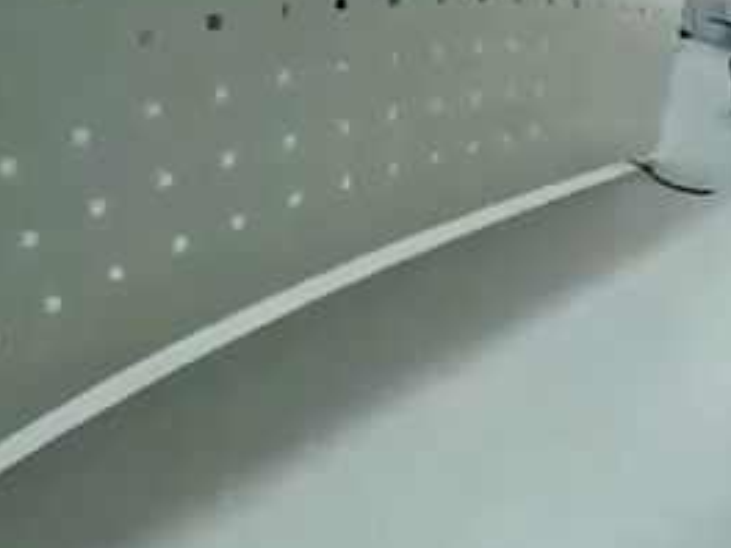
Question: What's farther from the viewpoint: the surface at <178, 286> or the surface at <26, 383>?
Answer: The surface at <178, 286>, it's more distant.

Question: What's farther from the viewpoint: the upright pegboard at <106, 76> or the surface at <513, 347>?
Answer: The surface at <513, 347>, it's more distant.

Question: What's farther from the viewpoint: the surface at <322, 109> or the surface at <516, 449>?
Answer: The surface at <322, 109>, it's more distant.

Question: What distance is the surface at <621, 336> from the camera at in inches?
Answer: That's 9.1 inches.

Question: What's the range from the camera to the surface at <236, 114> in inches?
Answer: Its depth is about 8.2 inches.

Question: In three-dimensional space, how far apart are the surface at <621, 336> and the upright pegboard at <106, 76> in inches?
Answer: Straight line: 8.7 inches.

